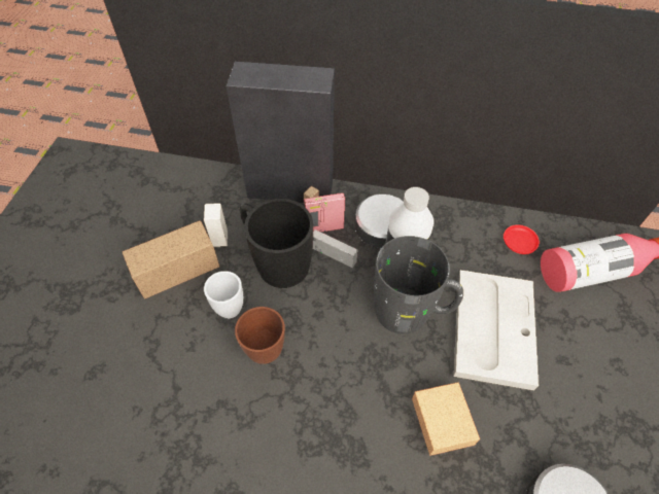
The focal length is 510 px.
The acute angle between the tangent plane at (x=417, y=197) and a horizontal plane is 0 degrees.
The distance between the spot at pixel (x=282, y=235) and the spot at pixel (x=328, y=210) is 3.1 in.
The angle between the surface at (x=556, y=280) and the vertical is 0 degrees.
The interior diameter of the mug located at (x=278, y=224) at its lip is 3.2 in.
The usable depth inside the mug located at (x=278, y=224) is 3.8 in.
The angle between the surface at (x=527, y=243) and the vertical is 90 degrees.
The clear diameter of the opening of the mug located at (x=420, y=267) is 3.4 in.
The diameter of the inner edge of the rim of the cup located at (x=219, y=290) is 1.7 in.
